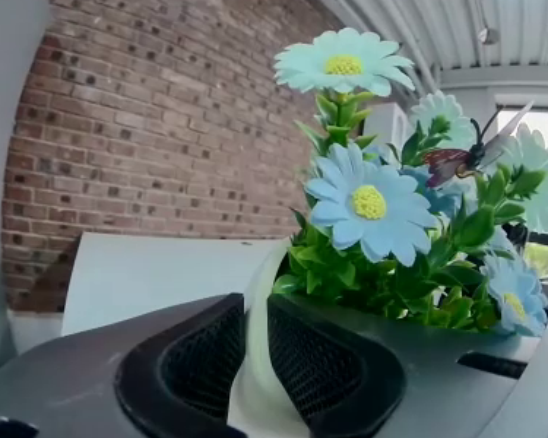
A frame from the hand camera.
Seen from the camera, pixel (132,270) lies at a depth of 55.2 cm.
The camera is separated from pixel (133,186) by 77.8 cm.
The distance of pixel (281,48) from pixel (101,235) is about 133.4 cm.
The distance from the camera to pixel (101,235) is 70.2 cm.
